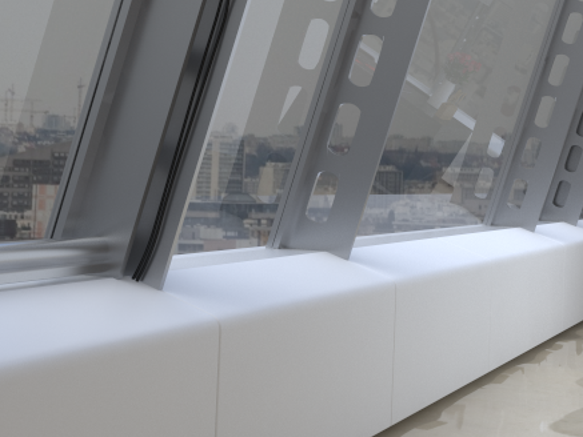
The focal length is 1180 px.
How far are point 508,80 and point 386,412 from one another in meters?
3.26

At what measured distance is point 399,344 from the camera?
4864mm

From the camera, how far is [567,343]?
25.8 feet

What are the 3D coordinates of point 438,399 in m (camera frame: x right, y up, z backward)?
(0.66, -0.81, -5.41)

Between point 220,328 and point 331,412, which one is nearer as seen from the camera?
point 220,328

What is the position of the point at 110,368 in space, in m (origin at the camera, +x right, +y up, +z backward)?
(-0.43, -0.36, -2.86)

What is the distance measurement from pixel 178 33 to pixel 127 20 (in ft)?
0.50

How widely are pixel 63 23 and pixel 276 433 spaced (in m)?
1.48

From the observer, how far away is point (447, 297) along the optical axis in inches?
215

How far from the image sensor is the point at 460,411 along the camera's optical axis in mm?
5469

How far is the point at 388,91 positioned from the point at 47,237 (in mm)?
1825

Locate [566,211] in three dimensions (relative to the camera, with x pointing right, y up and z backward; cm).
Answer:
(219, 6, -948)

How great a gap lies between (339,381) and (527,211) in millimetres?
4104

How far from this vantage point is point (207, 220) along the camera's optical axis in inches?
170

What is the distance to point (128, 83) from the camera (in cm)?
338

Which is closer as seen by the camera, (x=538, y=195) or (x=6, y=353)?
(x=6, y=353)

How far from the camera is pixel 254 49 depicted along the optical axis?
4174mm

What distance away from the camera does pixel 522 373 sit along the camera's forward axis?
6.57 metres

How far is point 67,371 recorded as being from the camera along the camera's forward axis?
2700 mm

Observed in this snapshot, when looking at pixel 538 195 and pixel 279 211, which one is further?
pixel 538 195

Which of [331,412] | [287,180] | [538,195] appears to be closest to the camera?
[331,412]

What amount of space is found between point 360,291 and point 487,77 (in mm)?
2885

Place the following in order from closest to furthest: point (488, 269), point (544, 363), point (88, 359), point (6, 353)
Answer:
point (6, 353), point (88, 359), point (488, 269), point (544, 363)
